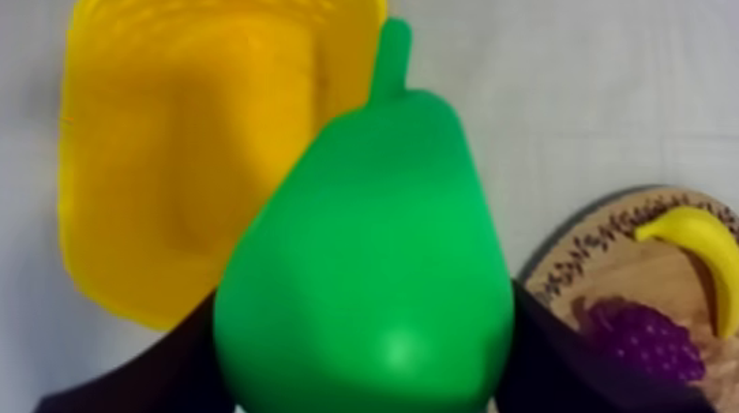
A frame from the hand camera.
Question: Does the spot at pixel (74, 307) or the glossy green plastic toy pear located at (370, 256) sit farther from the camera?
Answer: the spot at pixel (74, 307)

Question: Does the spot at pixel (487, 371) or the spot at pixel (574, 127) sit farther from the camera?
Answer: the spot at pixel (574, 127)

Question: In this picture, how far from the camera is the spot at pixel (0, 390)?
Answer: 364 mm

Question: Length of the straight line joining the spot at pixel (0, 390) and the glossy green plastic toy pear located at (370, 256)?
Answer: 451 mm

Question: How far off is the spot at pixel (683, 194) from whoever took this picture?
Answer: 395 mm

